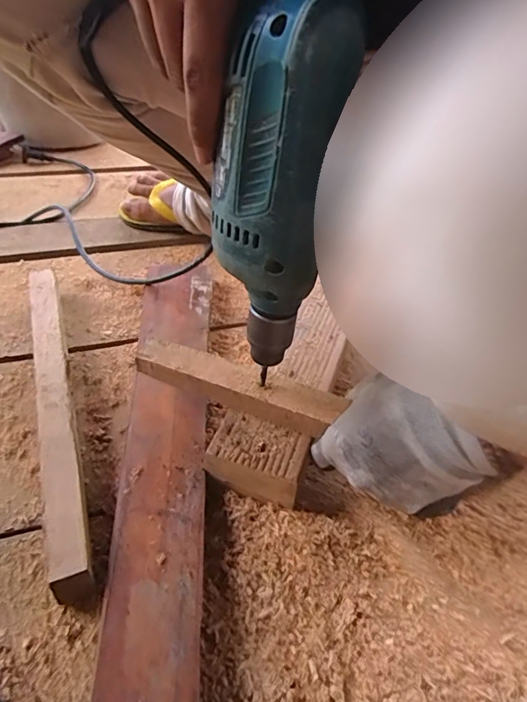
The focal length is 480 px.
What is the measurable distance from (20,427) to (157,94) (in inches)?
11.68

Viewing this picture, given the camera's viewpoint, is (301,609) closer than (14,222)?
Yes

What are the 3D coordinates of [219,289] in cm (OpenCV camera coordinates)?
(-5.4, -7.5, 58.7)

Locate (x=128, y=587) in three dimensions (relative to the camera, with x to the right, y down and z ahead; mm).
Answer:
(-81, 142, 289)

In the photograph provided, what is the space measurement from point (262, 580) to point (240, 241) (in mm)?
218

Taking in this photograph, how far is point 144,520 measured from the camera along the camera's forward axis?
32.3 cm

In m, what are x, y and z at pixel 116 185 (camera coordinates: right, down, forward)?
(-0.251, -0.282, 0.824)

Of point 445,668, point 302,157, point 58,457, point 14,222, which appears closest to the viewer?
point 302,157

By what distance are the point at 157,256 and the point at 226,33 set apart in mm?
422

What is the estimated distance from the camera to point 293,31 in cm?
20.7

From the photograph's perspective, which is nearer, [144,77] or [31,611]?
[31,611]

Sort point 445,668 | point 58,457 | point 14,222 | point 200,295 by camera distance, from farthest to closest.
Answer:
1. point 14,222
2. point 200,295
3. point 58,457
4. point 445,668

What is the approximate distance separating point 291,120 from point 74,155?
81.0 cm

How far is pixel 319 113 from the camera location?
0.751ft

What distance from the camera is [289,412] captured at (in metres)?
0.357

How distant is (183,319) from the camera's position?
49.9 cm

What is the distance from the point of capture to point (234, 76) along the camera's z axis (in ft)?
0.767

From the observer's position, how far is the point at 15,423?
0.407 metres

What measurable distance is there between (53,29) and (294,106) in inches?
8.78

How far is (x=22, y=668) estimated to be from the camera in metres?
0.276

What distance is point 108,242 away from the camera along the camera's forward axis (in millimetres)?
654

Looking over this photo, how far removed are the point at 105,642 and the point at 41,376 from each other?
0.726 ft
